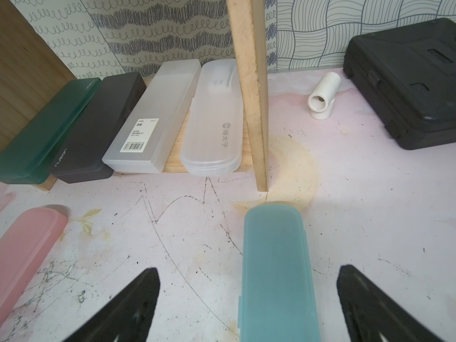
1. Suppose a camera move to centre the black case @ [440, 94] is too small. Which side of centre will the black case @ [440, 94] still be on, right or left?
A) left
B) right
B
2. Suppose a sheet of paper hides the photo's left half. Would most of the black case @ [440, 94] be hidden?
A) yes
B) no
B
